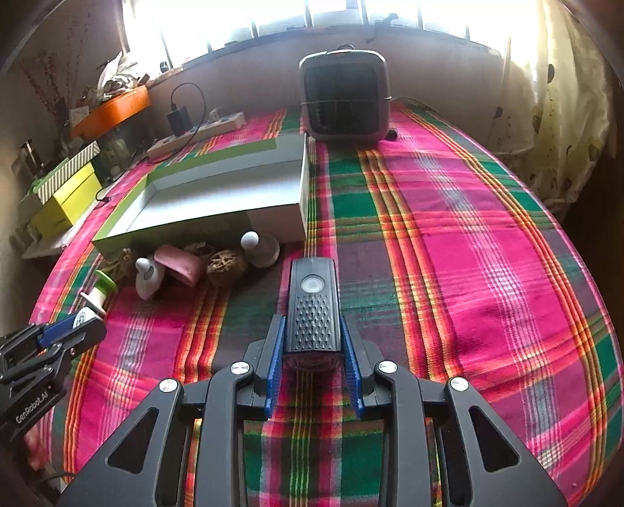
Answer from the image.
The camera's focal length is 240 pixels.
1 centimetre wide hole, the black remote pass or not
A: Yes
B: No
B: No

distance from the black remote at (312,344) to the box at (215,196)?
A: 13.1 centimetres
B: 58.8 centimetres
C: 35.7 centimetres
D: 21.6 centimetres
D: 21.6 centimetres

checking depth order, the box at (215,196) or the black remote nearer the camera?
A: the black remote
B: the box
A: the black remote

